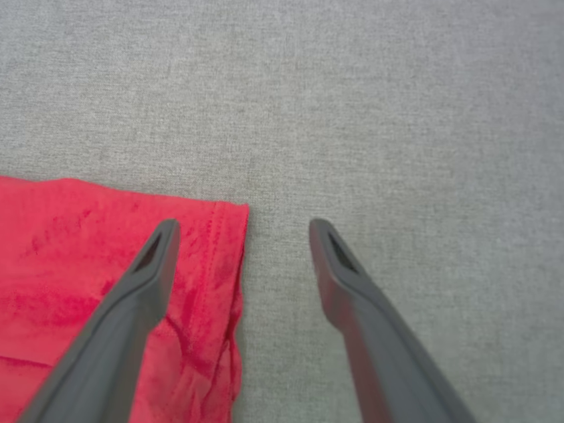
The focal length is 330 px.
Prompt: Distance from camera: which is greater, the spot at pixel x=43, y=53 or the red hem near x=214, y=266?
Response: The spot at pixel x=43, y=53.

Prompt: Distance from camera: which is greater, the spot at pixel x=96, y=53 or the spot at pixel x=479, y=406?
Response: The spot at pixel x=96, y=53.

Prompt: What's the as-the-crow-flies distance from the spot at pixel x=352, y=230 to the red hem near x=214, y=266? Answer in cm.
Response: 7 cm.

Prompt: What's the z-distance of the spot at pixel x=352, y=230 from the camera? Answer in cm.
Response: 17 cm.

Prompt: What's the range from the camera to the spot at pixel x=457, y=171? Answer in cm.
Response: 18 cm.

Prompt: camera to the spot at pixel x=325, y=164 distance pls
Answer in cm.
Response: 18 cm.

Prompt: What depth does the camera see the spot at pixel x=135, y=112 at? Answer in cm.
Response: 18 cm.

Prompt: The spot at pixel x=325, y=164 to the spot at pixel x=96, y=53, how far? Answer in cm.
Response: 16 cm.

